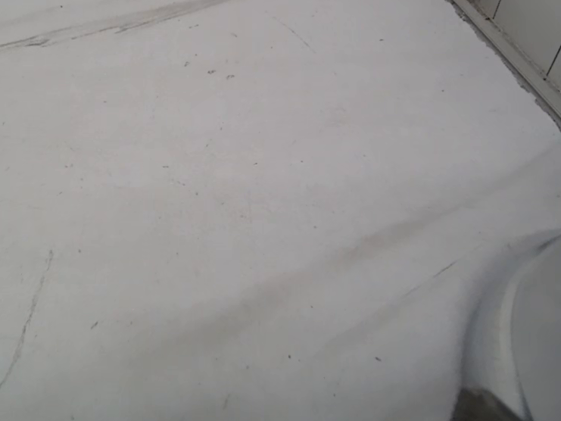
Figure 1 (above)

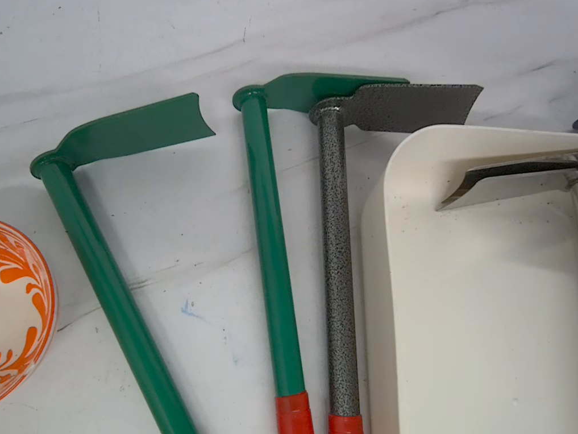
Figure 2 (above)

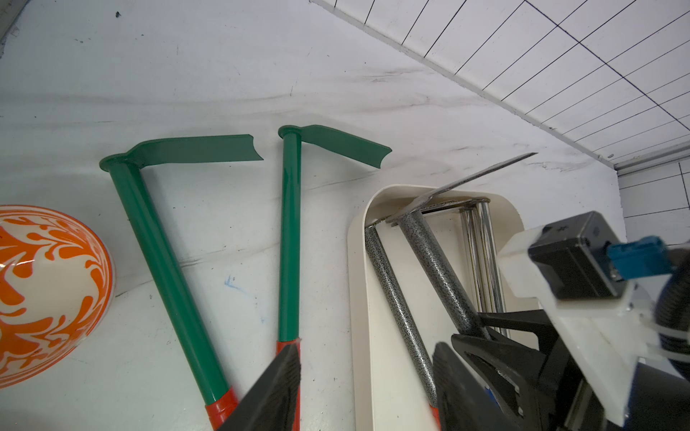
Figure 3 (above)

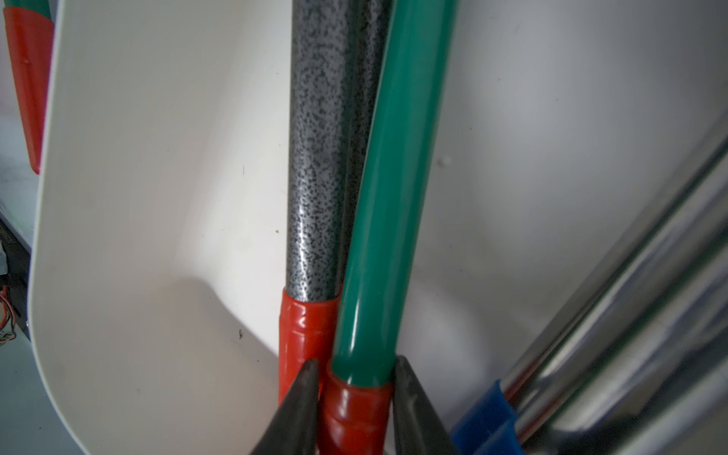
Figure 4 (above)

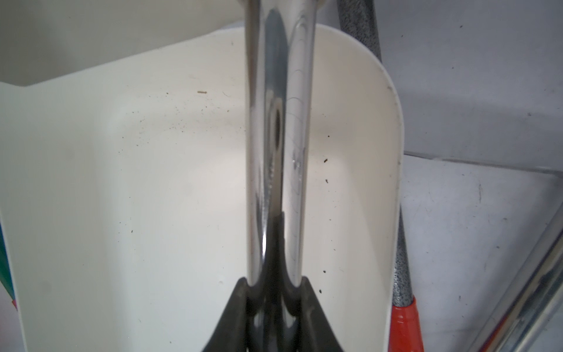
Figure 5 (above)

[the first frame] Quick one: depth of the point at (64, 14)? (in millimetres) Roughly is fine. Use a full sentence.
Relative to the camera, the point at (64, 14) sits at a depth of 365 millimetres.
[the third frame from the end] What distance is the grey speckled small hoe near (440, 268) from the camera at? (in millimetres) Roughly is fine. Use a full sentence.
The distance between the lens and the grey speckled small hoe near (440, 268) is 206 millimetres.
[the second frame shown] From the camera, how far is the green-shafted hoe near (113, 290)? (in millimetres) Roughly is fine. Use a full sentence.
The depth of the green-shafted hoe near (113, 290) is 258 millimetres.
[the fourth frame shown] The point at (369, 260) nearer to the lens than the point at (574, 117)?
yes
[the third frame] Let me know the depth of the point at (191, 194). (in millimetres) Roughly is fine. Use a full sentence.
The image puts the point at (191, 194) at a depth of 262 millimetres.
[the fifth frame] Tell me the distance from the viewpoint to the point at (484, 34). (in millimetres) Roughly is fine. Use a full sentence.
Seen from the camera, the point at (484, 34) lies at a depth of 138 millimetres.
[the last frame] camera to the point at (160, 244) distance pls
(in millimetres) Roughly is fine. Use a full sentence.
The point at (160, 244) appears at a camera distance of 194 millimetres.
